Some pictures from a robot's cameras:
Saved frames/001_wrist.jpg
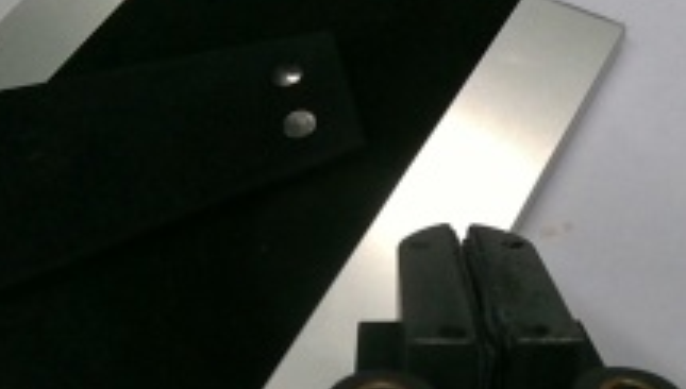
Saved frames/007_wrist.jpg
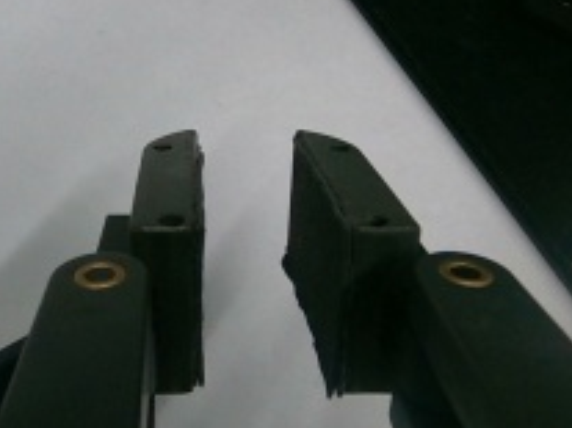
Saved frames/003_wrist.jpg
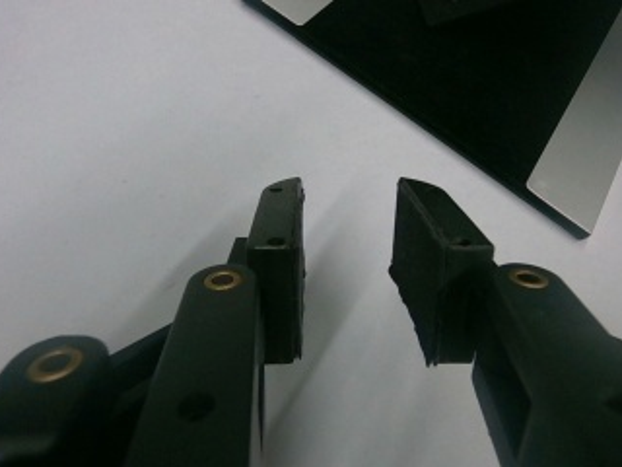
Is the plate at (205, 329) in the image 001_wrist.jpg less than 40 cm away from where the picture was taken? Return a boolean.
true
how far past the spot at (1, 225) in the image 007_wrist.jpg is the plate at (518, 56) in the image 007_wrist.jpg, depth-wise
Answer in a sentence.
The range offset of the plate at (518, 56) in the image 007_wrist.jpg beyond the spot at (1, 225) in the image 007_wrist.jpg is 7.2 cm.
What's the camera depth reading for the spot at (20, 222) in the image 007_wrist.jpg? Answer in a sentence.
The range from the camera to the spot at (20, 222) in the image 007_wrist.jpg is 11.8 cm.
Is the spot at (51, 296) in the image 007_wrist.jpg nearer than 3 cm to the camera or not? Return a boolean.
false
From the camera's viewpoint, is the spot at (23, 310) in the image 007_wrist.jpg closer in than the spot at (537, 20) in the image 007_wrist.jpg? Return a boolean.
true
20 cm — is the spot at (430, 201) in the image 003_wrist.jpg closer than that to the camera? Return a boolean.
true
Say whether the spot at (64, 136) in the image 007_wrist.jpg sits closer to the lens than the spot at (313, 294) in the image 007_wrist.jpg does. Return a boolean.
false
